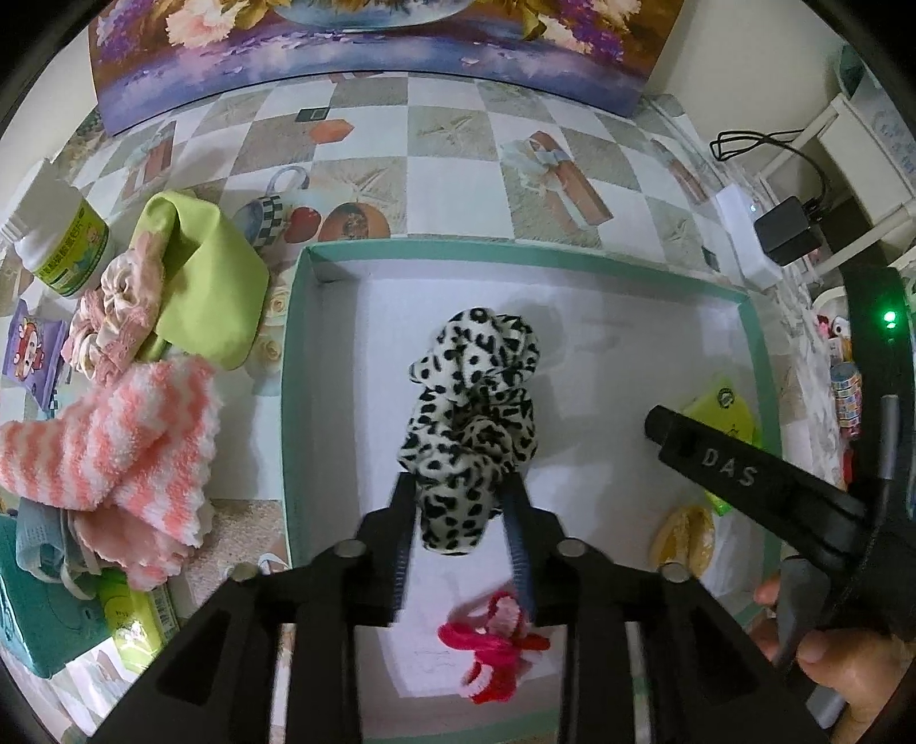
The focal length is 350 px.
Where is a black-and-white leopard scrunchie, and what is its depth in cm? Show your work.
Position in the image: (472, 412)
Opposite edges: (454, 555), (485, 307)
Apparent size = √((485 - 454)² + (555 - 307)²) = 250 px
Actual size ≈ 9.1 cm
Depth = focal length · actual size / apparent size = 350 · 9.1 / 250 = 12.7 cm
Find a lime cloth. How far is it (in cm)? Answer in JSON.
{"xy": [205, 281], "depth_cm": 12.9}
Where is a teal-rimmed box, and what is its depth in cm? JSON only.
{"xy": [292, 365], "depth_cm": 13.0}
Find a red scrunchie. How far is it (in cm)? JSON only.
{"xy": [492, 646], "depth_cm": 11.8}
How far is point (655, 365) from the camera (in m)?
0.188
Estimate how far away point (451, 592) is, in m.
0.142
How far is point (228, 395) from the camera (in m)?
0.145
